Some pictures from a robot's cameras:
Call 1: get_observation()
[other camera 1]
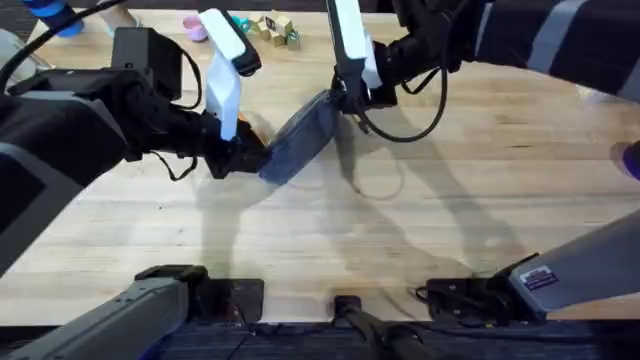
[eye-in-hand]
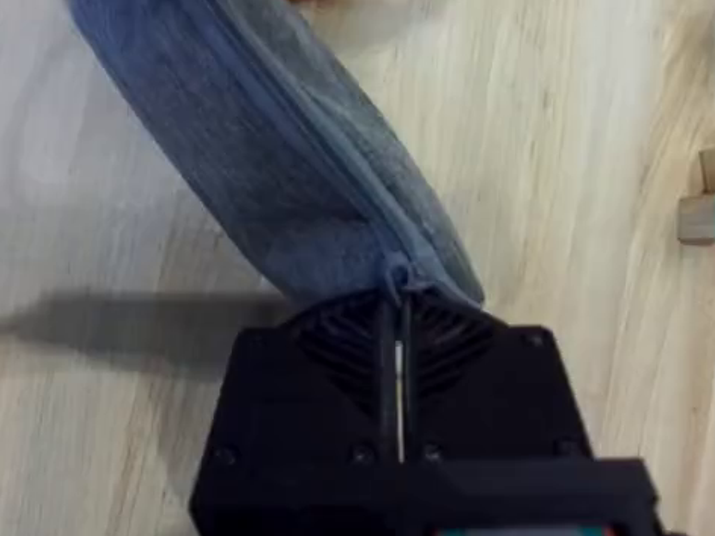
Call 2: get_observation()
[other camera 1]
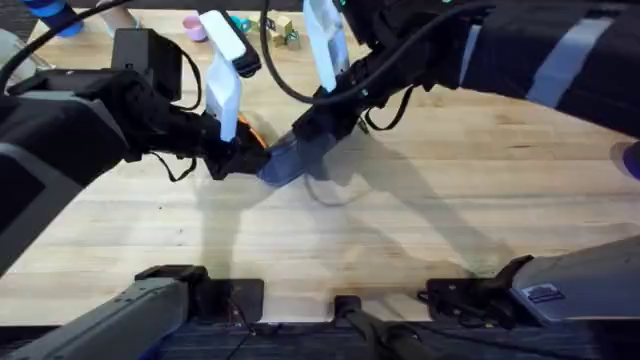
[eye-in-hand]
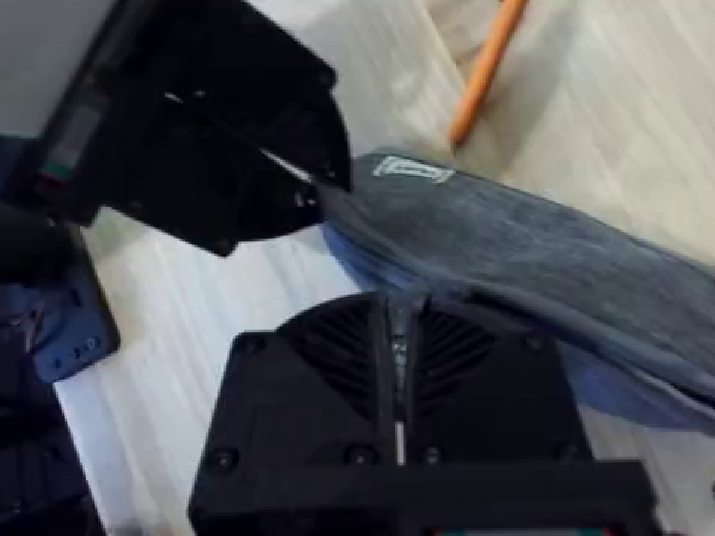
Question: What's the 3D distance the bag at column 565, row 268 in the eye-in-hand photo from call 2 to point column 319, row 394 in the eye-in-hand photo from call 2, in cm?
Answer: 13.6 cm

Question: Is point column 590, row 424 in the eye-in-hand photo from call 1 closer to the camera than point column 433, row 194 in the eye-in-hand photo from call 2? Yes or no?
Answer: No

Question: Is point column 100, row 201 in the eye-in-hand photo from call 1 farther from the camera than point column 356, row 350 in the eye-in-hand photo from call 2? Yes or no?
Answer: Yes

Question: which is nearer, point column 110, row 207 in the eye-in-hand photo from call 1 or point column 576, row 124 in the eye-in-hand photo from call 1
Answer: Point column 110, row 207 in the eye-in-hand photo from call 1

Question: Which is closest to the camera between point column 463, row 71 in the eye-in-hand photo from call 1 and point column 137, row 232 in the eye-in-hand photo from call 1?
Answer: Point column 137, row 232 in the eye-in-hand photo from call 1

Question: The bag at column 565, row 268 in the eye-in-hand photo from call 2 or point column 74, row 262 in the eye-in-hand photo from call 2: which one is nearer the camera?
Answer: The bag at column 565, row 268 in the eye-in-hand photo from call 2

